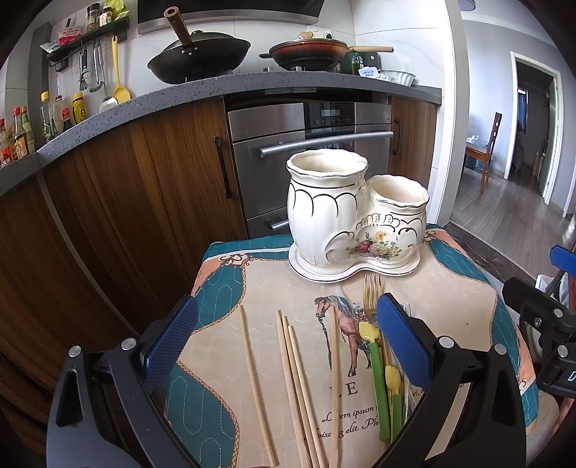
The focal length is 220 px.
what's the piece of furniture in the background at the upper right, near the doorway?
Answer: a wooden chair
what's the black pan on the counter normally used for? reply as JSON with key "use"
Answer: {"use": "frying or stir-frying food"}
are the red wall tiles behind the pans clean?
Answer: the tiles are white, not red
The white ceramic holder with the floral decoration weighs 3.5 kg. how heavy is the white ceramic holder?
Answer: The white ceramic holder weighs 3.5 kg.
i need the depth for the gold fork at column 371, row 292
Answer: About 10.1 in.
I want to know how far the gold fork at column 371, row 292 is from the spot at pixel column 171, row 325.
Answer: Somewhere around 9.4 in.
Could you estimate how far the cream ceramic two-cup utensil holder at column 355, row 212 is from the camera?
Answer: Looks like 8.2 in.
How far is the cream ceramic two-cup utensil holder at column 355, row 212 from the point at column 273, row 280?
Answer: 5.5 in
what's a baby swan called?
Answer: a cygnet
